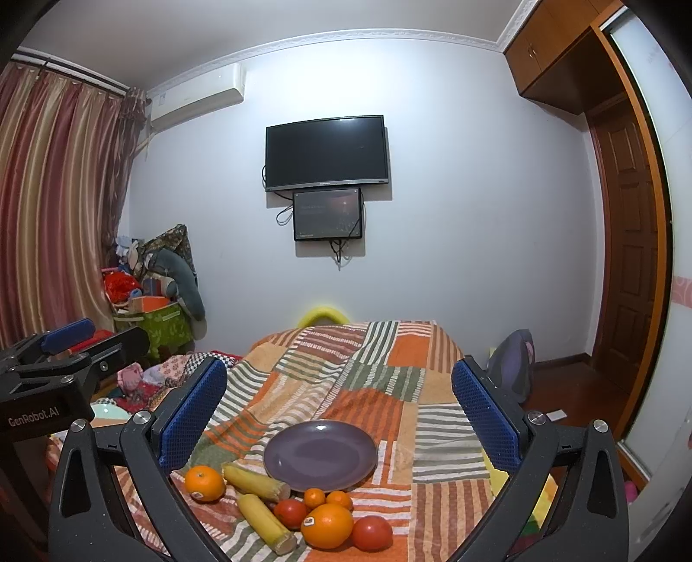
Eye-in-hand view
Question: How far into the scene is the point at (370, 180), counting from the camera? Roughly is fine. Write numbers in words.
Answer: one hundred forty centimetres

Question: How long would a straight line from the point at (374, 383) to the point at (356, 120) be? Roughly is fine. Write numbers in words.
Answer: one hundred forty centimetres

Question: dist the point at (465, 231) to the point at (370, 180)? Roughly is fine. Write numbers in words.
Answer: sixty-three centimetres

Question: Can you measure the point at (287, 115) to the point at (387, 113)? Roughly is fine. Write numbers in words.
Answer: sixty-three centimetres

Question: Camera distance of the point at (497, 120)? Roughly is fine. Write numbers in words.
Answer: one hundred twenty-seven centimetres

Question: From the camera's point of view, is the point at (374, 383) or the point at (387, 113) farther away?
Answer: the point at (387, 113)

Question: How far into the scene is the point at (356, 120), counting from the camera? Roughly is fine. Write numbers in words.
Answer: one hundred thirty-four centimetres

